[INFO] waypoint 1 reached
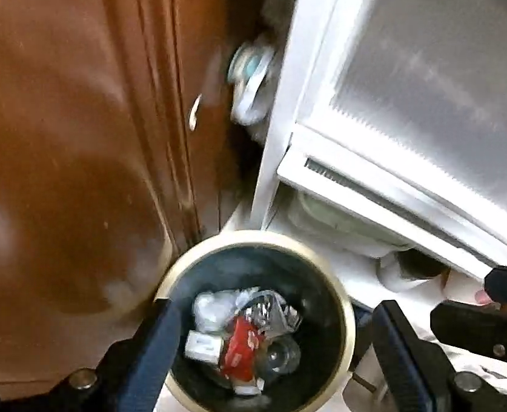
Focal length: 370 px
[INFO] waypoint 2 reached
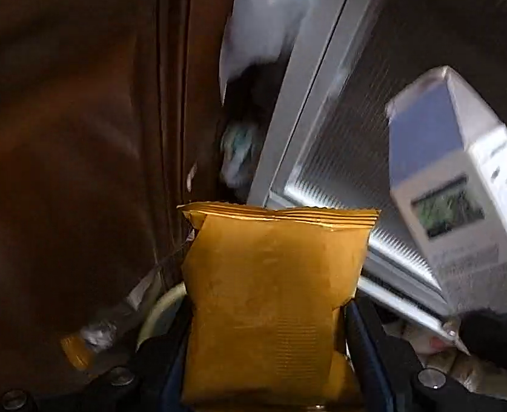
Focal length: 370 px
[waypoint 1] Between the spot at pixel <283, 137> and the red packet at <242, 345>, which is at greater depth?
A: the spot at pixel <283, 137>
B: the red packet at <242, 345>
B: the red packet at <242, 345>
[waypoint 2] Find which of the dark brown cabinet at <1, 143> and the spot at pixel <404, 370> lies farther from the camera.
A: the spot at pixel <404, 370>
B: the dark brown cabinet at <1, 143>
B: the dark brown cabinet at <1, 143>
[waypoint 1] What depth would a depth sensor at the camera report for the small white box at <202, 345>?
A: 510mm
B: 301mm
A: 510mm
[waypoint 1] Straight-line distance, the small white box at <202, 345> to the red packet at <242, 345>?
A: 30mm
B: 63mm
B: 63mm
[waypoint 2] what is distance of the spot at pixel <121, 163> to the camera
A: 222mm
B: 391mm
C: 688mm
A: 222mm
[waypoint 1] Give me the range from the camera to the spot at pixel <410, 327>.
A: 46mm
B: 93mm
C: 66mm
B: 93mm
